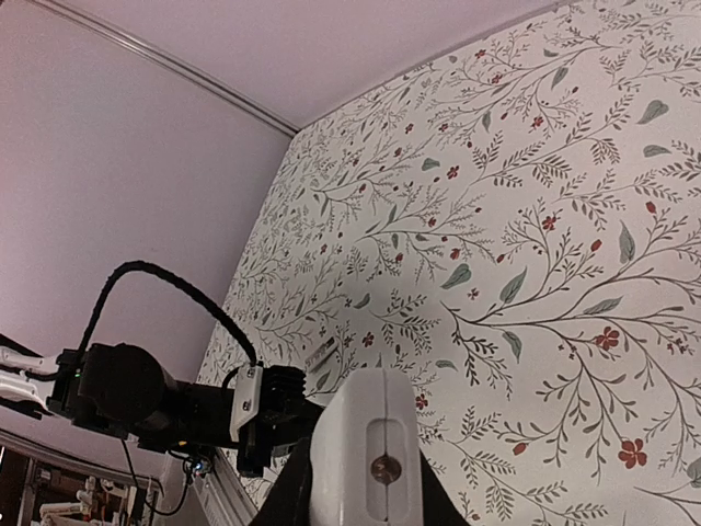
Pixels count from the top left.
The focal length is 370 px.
the depth at the spot at pixel x=516, y=460?
Answer:
Somewhere near 21.4 cm.
Depth-wise, the spot at pixel x=578, y=426 or the spot at pixel x=83, y=112: which comes first?
Answer:
The spot at pixel x=578, y=426 is closest.
distance camera the spot at pixel x=586, y=306
Answer:
22.0 cm or so.
Estimate the true distance between the spot at pixel x=516, y=460 and the spot at pixel x=67, y=500.
Answer:
Around 158.2 cm.
Compute the depth of the spot at pixel x=352, y=146 in camera coordinates.
Answer:
Estimated at 62.0 cm.
What is the depth value of the spot at pixel x=67, y=500?
Answer:
Somewhere near 92.3 cm.
Distance of the spot at pixel x=56, y=366 from the lens?
Answer:
28.9 cm from the camera.
